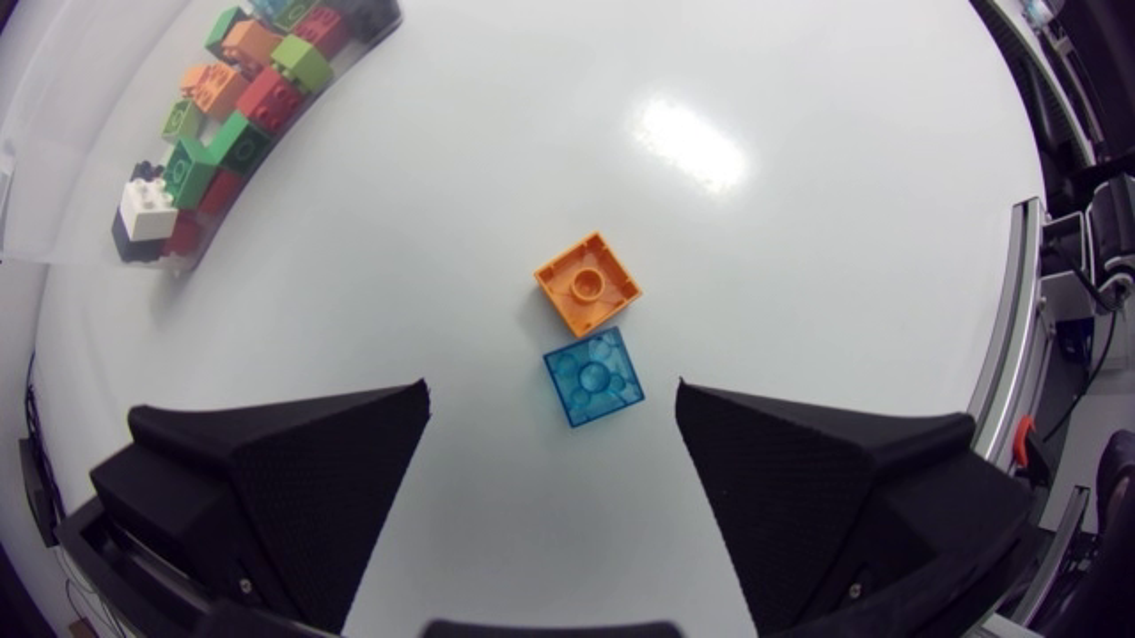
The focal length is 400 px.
Is the blue brick near 589,365 too wide for the fingers, given they open to 0.01 m? -> Yes
As seen in the frame, should the green brick near 238,147 be carried up or down to reach the blue brick near 589,365? -> Down
For the green brick near 238,147, the stationary target, which direction must the blue brick near 589,365 be moved horizontally in the image? -> Left
